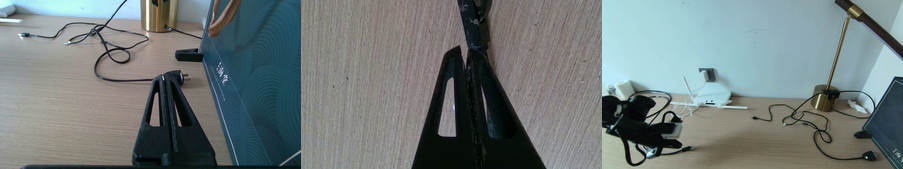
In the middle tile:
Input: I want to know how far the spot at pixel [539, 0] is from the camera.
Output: 4.8 inches or so.
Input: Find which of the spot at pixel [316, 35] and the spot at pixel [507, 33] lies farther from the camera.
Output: The spot at pixel [316, 35] is more distant.
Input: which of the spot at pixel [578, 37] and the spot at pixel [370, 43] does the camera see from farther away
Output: The farther one is the spot at pixel [370, 43].
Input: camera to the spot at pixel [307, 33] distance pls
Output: Around 6.0 inches.
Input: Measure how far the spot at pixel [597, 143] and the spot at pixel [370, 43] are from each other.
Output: Looks like 5.2 inches.
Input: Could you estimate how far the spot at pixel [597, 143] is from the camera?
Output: Roughly 5.6 inches.
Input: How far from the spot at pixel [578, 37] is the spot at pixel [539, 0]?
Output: About 1.0 inches, straight-line.
